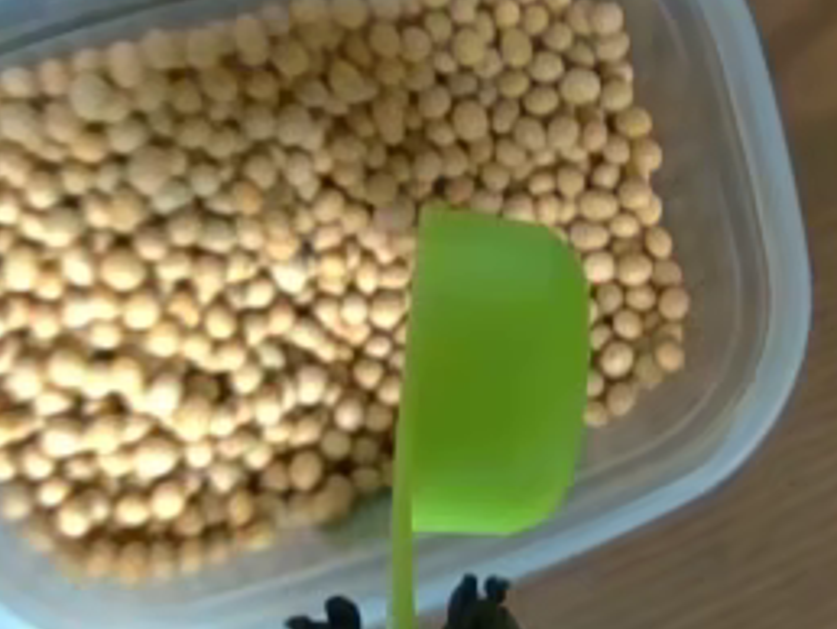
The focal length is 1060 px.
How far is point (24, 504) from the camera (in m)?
0.179
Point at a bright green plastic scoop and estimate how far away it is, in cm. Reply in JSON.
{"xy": [497, 312], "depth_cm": 12.6}
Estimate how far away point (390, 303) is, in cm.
20.6
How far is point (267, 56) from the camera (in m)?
0.190
